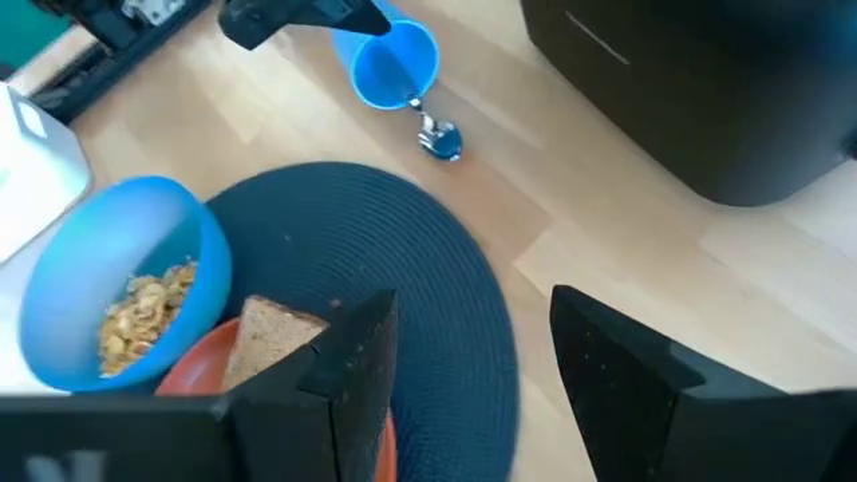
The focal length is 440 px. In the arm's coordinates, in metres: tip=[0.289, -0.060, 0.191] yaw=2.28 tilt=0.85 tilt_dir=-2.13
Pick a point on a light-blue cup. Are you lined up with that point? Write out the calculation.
Light-blue cup: at (391, 62)
Spot straight below the gripper: (542, 393)
Error right in the image ≈ -0.100 m
Error up in the image ≈ 0.287 m
Image right, in the arm's axes = (cos(yaw), sin(yaw)) = (cos(2.28), sin(2.28)) = (-0.651, 0.759)
Image up, in the arm's axes = (-sin(yaw), cos(yaw)) = (-0.759, -0.651)
Move = error right × image right + error up × image up = -0.100 × (-0.651, 0.759) + 0.287 × (-0.759, -0.651) = (-0.153, -0.263) m
New position = tip + move = (0.289, -0.060) + (-0.153, -0.263) = (0.136, -0.323) m
Length of the move = √((-0.153)² + (-0.263)²) = 0.304 m
Lined up (within 0.02 m)? 0.304 ≥ 0.02, so no
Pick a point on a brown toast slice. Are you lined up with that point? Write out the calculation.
Brown toast slice: at (277, 328)
Spot straight below the gripper: (542, 393)
Error right in the image ≈ -0.169 m
Error up in the image ≈ 0.044 m
Image right, in the arm's axes = (cos(yaw), sin(yaw)) = (cos(2.28), sin(2.28)) = (-0.651, 0.759)
Image up, in the arm's axes = (-sin(yaw), cos(yaw)) = (-0.759, -0.651)
Move = error right × image right + error up × image up = -0.169 × (-0.651, 0.759) + 0.044 × (-0.759, -0.651) = (0.077, -0.157) m
New position = tip + move = (0.289, -0.060) + (0.077, -0.157) = (0.366, -0.217) m
Length of the move = √(0.077² + (-0.157)²) = 0.175 m
Lined up (within 0.02 m)? 0.175 ≥ 0.02, so no
